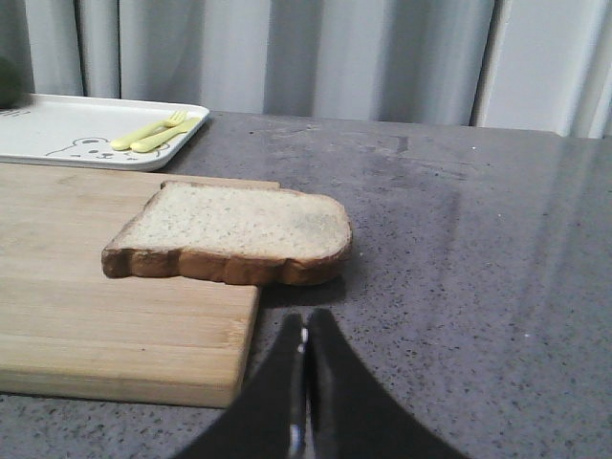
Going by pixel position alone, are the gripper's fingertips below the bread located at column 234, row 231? yes
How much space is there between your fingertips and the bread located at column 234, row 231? 175 millimeters
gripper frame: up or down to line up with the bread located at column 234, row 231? down
